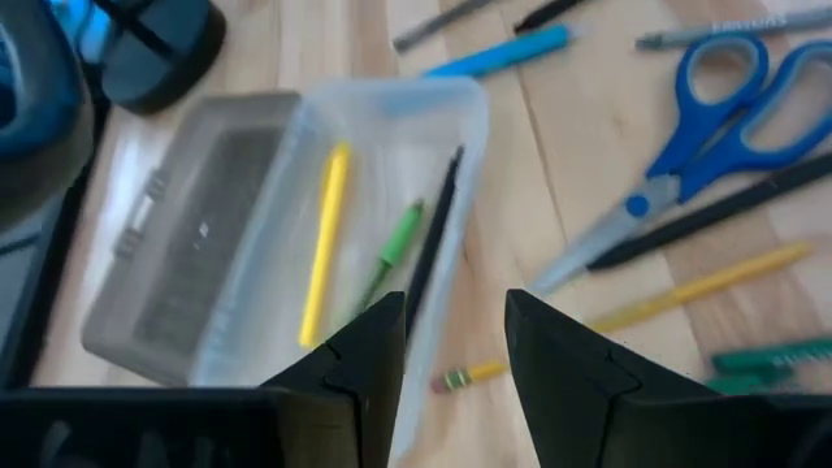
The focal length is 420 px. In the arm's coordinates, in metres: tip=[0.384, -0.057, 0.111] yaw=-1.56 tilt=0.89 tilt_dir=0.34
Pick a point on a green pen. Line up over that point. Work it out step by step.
Green pen: at (397, 245)
Where the gripper would land: (529, 378)
Gap right in the picture ≈ -0.065 m
Gap up in the picture ≈ 0.077 m
Picture right, in the arm's axes = (cos(yaw), sin(yaw)) = (cos(-1.56), sin(-1.56)) = (0.011, -1.000)
Picture up, in the arm's axes = (-sin(yaw), cos(yaw)) = (1.000, 0.011)
Move = gap right * picture right + gap up * picture up = -0.065 * (0.011, -1.000) + 0.077 * (1.000, 0.011) = (0.076, 0.066) m
Target = tip + move = (0.384, -0.057) + (0.076, 0.066) = (0.460, 0.009) m
Distance to move = sqrt(0.076^2 + 0.066^2) = 0.101 m
Already lined up (within 0.02 m)? 0.101 >= 0.02, so no
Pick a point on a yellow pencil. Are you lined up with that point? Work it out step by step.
Yellow pencil: at (339, 156)
Where the gripper would land: (529, 378)
Gap right in the picture ≈ -0.106 m
Gap up in the picture ≈ 0.148 m
Picture right, in the arm's axes = (cos(yaw), sin(yaw)) = (cos(-1.56), sin(-1.56)) = (0.011, -1.000)
Picture up, in the arm's axes = (-sin(yaw), cos(yaw)) = (1.000, 0.011)
Move = gap right * picture right + gap up * picture up = -0.106 * (0.011, -1.000) + 0.148 * (1.000, 0.011) = (0.147, 0.108) m
Target = tip + move = (0.384, -0.057) + (0.147, 0.108) = (0.531, 0.051) m
Distance to move = sqrt(0.147^2 + 0.108^2) = 0.182 m
Lined up (within 0.02 m)? 0.182 >= 0.02, so no
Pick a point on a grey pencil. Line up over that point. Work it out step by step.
Grey pencil: at (775, 21)
Where the gripper would land: (529, 378)
Gap right in the picture ≈ 0.150 m
Gap up in the picture ≈ 0.168 m
Picture right, in the arm's axes = (cos(yaw), sin(yaw)) = (cos(-1.56), sin(-1.56)) = (0.011, -1.000)
Picture up, in the arm's axes = (-sin(yaw), cos(yaw)) = (1.000, 0.011)
Move = gap right * picture right + gap up * picture up = 0.150 * (0.011, -1.000) + 0.168 * (1.000, 0.011) = (0.170, -0.148) m
Target = tip + move = (0.384, -0.057) + (0.170, -0.148) = (0.554, -0.205) m
Distance to move = sqrt(0.170^2 + (-0.148)^2) = 0.225 m
Already lined up (within 0.02 m)? 0.225 >= 0.02, so no
